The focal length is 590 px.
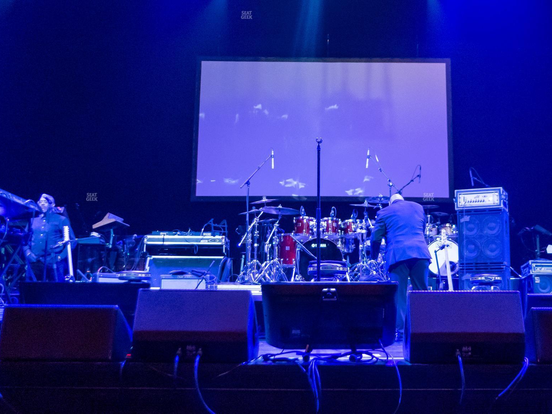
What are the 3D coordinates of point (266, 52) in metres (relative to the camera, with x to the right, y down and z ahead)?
(-0.14, -2.43, 9.32)

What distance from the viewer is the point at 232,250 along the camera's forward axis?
9.00 meters

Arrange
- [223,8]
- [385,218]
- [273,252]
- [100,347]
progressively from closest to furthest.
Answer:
[100,347], [385,218], [273,252], [223,8]

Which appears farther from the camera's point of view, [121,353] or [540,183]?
[540,183]

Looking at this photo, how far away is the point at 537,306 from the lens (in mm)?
2730

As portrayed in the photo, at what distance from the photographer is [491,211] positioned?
693cm

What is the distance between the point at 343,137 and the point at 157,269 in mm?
3359

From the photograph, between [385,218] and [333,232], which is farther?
[333,232]

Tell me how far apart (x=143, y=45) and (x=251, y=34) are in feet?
5.59

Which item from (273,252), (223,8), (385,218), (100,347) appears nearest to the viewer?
(100,347)

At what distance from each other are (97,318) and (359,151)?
682 centimetres

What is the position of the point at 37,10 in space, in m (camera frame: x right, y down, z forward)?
(-3.71, -3.08, 9.65)

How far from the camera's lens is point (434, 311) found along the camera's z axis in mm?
2455

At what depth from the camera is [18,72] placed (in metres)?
9.58

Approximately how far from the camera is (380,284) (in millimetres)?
2513

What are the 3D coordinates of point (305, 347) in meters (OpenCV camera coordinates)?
(0.13, 0.63, 2.64)

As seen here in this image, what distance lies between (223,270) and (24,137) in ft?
13.1

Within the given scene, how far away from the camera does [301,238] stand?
7.57 metres

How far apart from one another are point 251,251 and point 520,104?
4.74 meters

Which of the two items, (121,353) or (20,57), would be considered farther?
(20,57)

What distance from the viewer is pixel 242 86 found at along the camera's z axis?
9.21 m

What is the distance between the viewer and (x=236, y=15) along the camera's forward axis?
9399 millimetres

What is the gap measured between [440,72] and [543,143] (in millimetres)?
1936
